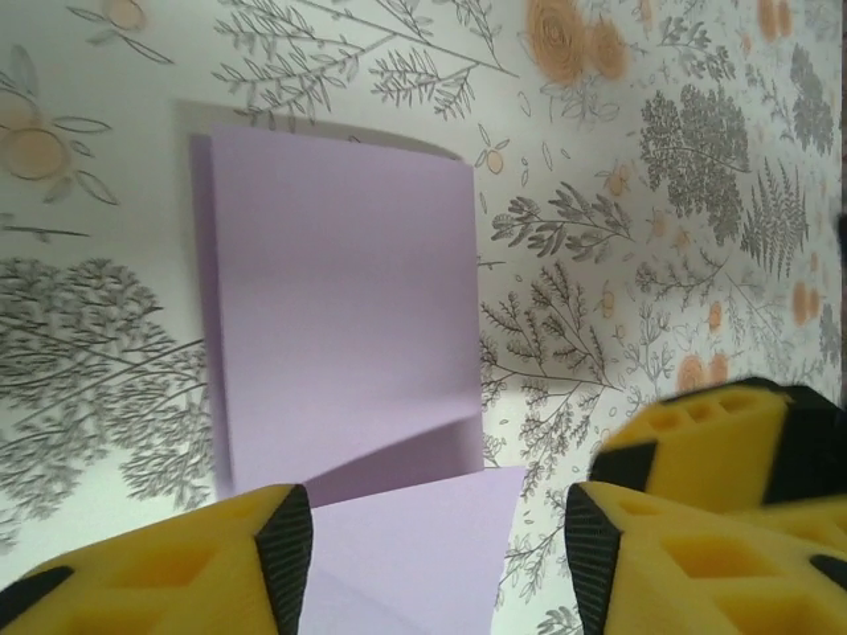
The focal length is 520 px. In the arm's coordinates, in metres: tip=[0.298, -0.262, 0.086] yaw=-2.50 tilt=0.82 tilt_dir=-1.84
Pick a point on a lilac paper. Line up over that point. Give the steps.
Lilac paper: at (348, 238)
Going straight down, the gripper lands at: (272, 439)
Offset right in the image ≈ 0.026 m
Offset up in the image ≈ 0.062 m
Image right, in the arm's axes = (cos(yaw), sin(yaw)) = (cos(-2.50), sin(-2.50)) = (-0.801, -0.598)
Image up, in the arm's axes = (-sin(yaw), cos(yaw)) = (0.598, -0.801)
Move = offset right × image right + offset up × image up = 0.026 × (-0.801, -0.598) + 0.062 × (0.598, -0.801) = (0.016, -0.065) m
Target = tip + move = (0.298, -0.262) + (0.016, -0.065) = (0.314, -0.327) m
Length of the move = √(0.016² + (-0.065)²) = 0.067 m
Lined up already (within 0.02 m)? 0.067 ≥ 0.02, so no
